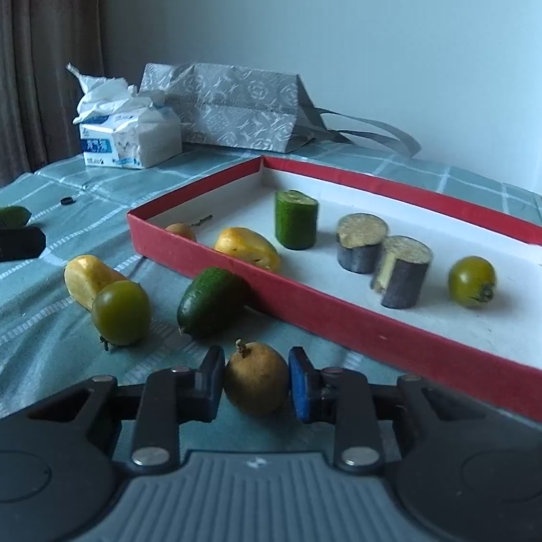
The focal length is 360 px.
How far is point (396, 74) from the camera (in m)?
0.599
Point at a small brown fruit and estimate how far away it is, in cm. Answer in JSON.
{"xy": [256, 381], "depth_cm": 12.1}
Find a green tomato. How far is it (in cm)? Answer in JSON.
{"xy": [471, 274], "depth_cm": 19.7}
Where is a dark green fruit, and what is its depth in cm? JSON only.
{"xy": [211, 302], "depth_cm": 19.1}
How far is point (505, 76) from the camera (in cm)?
47.4
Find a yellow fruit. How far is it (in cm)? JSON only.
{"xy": [91, 278], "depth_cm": 19.7}
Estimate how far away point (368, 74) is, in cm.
62.9
